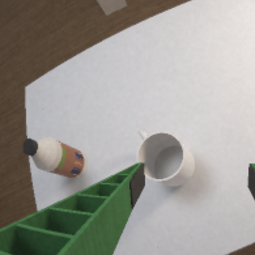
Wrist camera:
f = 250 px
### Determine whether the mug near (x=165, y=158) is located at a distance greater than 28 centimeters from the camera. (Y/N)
Y.

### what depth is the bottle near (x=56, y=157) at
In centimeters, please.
Somewhere near 46.6 centimeters.

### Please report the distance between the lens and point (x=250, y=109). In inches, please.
The depth is 17.5 inches.

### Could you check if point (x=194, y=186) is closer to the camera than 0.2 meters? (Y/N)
N.

